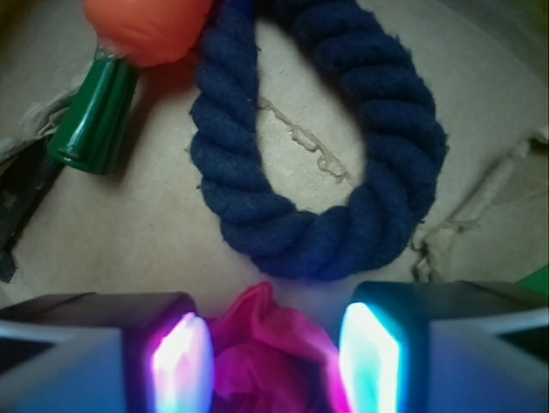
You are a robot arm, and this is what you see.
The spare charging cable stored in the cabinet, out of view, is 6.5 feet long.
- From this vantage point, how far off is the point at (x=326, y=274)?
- 6.5 cm
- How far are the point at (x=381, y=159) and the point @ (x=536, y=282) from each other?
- 5.6 cm
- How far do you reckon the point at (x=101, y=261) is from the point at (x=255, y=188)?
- 5.7 cm
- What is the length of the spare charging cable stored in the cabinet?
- 6.5 feet
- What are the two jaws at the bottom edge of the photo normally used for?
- They are normally used for grasping and holding objects.
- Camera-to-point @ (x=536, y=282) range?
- 6.9 cm
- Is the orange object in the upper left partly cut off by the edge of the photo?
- Yes, its top is cut off by the upper edge of the photo.
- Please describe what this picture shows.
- The picture shows a loop of thick, dark blue twisted rope on a pale brown surface, with an orange and green object at the upper left and crumpled magenta material between two glowing gripper jaws at the bottom.
